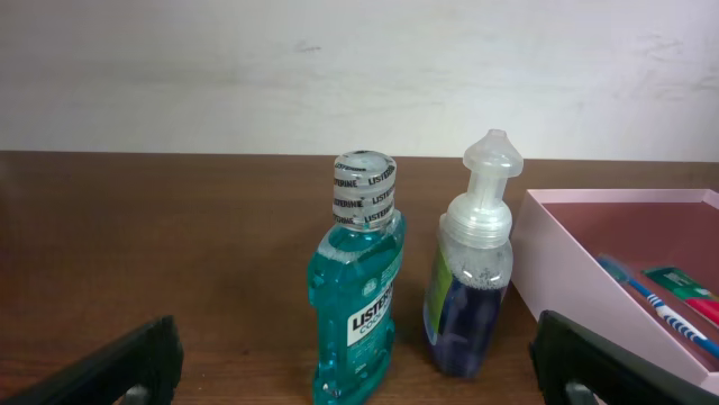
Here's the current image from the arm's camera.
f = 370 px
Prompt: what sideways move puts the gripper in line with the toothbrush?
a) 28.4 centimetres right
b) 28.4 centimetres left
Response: a

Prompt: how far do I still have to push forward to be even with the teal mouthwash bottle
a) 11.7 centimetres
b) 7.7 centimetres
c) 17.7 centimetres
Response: b

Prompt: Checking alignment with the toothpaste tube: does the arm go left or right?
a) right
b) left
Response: a

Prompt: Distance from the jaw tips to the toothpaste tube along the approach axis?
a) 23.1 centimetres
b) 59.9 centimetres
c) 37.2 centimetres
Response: a

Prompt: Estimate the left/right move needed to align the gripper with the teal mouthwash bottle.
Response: 0.3 centimetres left

